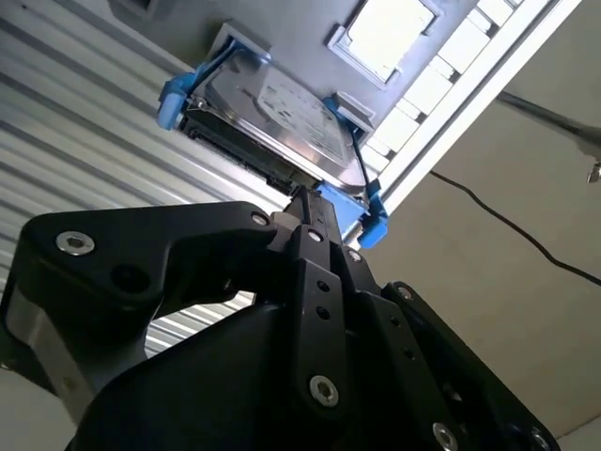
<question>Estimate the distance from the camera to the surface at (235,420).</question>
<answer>Approx. 0.061m</answer>
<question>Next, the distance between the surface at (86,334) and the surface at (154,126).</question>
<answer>Approx. 0.288m</answer>
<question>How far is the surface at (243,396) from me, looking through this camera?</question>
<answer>Approx. 0.066m</answer>
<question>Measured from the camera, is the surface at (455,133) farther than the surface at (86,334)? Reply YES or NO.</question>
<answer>YES</answer>
